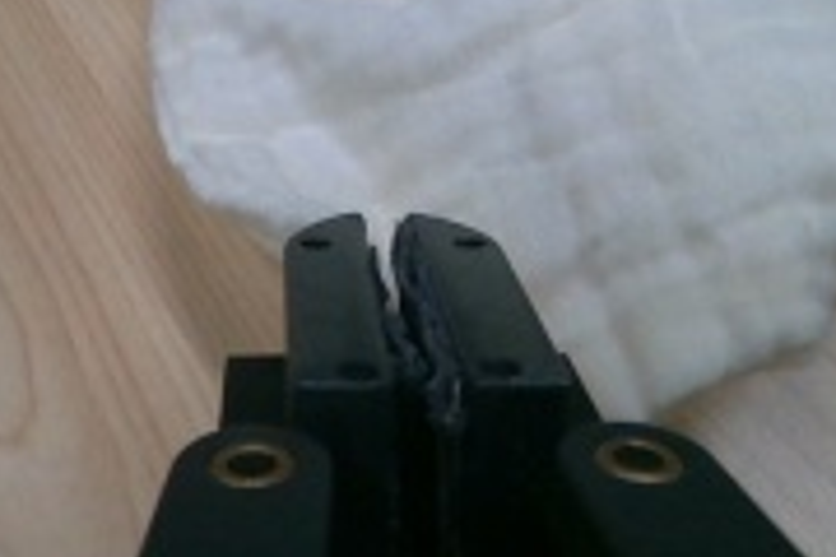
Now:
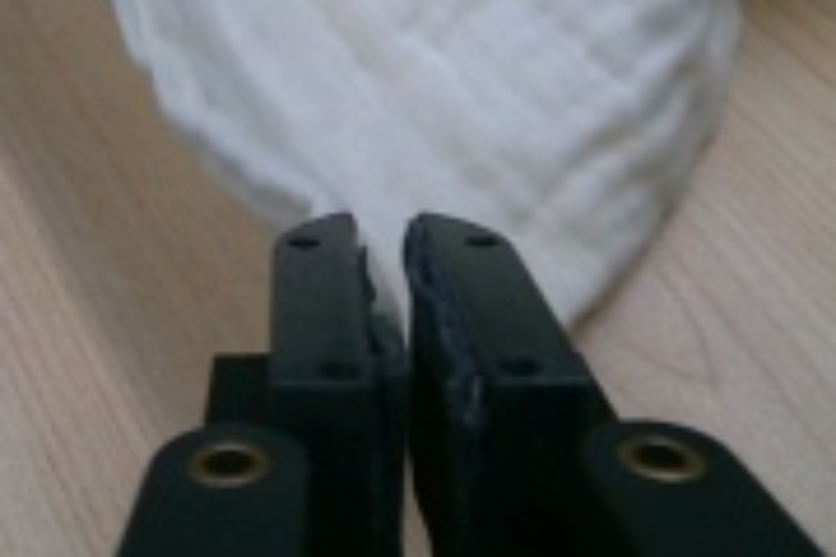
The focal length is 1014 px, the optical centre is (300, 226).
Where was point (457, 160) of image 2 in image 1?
out of view
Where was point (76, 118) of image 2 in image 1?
out of view
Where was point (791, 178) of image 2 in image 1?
out of view
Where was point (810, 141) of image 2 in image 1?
out of view
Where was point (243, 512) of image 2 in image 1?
on the gripper
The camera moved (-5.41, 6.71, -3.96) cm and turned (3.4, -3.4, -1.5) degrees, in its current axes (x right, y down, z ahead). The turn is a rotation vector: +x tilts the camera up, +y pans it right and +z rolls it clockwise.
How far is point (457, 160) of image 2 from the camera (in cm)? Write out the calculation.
Same point in image 1: out of view, so can't triangulate
Depth by eye ≈ 14.6 cm
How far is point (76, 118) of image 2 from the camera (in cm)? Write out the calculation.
Same point in image 1: out of view, so can't triangulate
Depth by eye ≈ 18.7 cm
